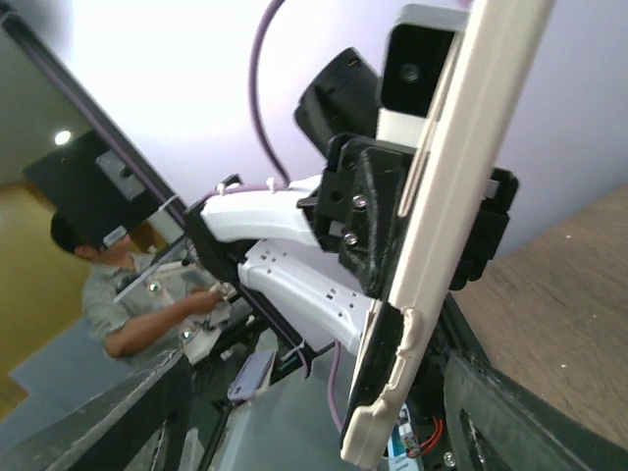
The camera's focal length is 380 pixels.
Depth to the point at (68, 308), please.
327.5 centimeters.
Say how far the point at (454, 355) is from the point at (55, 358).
382.2 centimeters.
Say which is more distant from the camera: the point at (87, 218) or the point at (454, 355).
The point at (87, 218).
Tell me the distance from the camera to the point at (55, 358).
310.3 centimeters.
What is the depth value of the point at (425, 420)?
48.0 centimeters.
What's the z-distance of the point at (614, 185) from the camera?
69.1 centimeters.
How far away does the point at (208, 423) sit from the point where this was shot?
110.8 centimeters.
